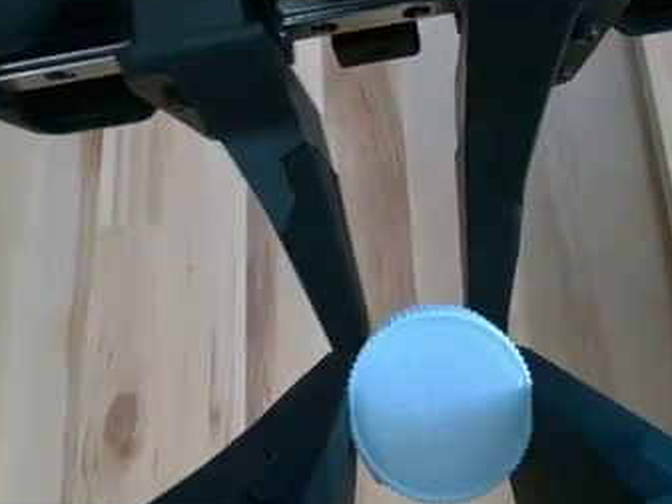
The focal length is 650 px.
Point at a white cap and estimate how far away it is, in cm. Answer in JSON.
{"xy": [439, 407], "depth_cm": 8.6}
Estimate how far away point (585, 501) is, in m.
0.069
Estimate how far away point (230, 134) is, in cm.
12.5
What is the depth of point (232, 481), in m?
0.063
